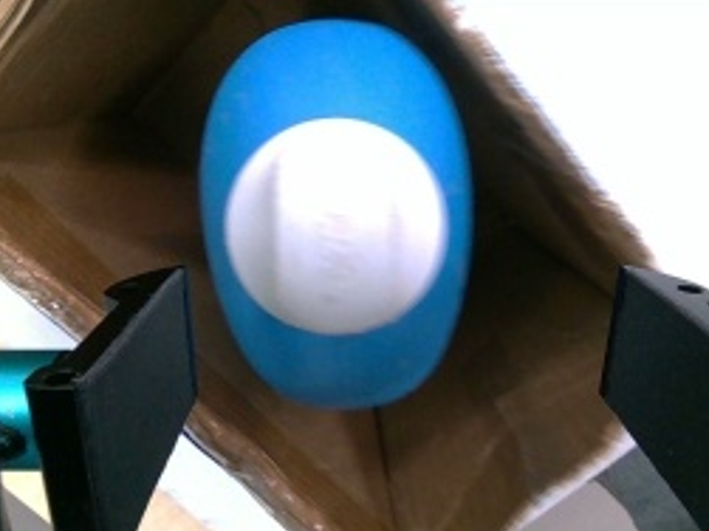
How far from the camera would you say pixel (120,7) is, in millimetres? Around 151 mm
How far from the camera would you say pixel (495,77) is, in millimetres? Around 117 mm
How far from the camera would you say pixel (504,504) is, in millimetres? Around 147 mm
How far from the camera would you say pixel (614,120) is, in millimetres? Around 278 mm
How far from the camera would you say pixel (557,388) is, in millimetres? Around 160 mm
How far from the camera would you say pixel (690,199) is, in millimetres? Around 289 mm
How far is pixel (495,77) located from pixel (690,199), in millimetres? Around 216 mm
